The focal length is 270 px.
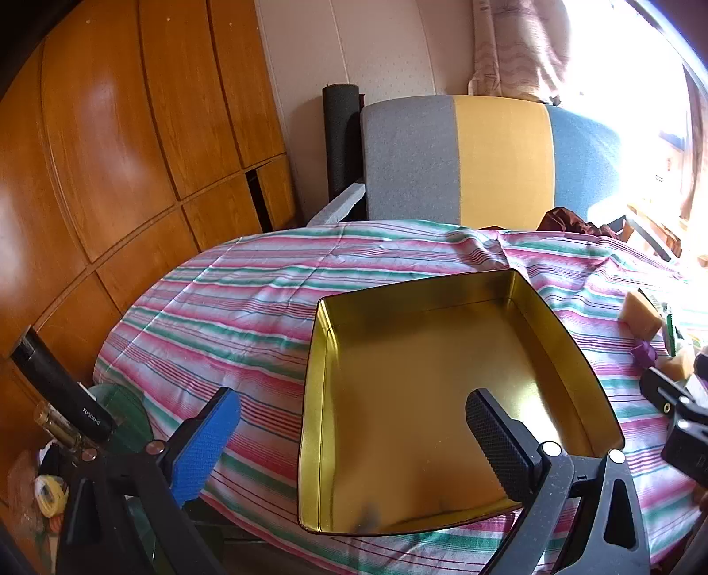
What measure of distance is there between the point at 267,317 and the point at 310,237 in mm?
268

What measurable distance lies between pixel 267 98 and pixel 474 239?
1275mm

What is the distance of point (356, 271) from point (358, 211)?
70.1 centimetres

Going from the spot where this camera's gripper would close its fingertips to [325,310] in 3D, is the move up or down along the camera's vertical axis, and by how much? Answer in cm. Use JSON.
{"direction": "up", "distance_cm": 3.4}

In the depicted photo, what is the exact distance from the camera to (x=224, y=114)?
81.5cm

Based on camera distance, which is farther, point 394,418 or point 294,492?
point 394,418

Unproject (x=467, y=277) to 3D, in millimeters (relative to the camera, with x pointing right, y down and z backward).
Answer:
(151, -43, -334)

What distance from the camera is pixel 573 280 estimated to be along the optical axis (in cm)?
36.0

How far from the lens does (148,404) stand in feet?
1.003

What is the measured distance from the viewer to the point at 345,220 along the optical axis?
3.622 ft

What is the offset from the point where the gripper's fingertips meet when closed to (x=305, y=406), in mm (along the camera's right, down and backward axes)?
(-40, 50, -95)

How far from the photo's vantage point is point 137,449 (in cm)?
25.9

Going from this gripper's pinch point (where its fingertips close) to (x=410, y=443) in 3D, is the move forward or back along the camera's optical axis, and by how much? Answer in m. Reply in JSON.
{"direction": "forward", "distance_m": 0.103}

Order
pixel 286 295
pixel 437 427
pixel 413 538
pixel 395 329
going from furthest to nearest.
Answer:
1. pixel 286 295
2. pixel 395 329
3. pixel 437 427
4. pixel 413 538

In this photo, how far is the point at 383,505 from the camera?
0.190 m

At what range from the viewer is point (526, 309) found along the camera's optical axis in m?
0.306

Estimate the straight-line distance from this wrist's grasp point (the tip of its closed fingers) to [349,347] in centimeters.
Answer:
21.4

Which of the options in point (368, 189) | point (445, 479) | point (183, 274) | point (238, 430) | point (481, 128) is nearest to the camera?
point (445, 479)

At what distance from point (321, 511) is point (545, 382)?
0.877 ft

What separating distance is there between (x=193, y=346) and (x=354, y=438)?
1.039 ft

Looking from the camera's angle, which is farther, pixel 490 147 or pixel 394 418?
pixel 490 147

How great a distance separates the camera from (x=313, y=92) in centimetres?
103.1

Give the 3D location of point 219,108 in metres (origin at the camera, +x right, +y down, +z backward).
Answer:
(-0.541, -0.821, -0.781)

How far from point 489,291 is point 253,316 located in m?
0.370

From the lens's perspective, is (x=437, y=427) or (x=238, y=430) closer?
(x=437, y=427)

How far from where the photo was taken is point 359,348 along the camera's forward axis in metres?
0.341

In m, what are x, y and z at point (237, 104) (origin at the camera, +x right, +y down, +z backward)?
(-0.504, -0.901, -0.862)
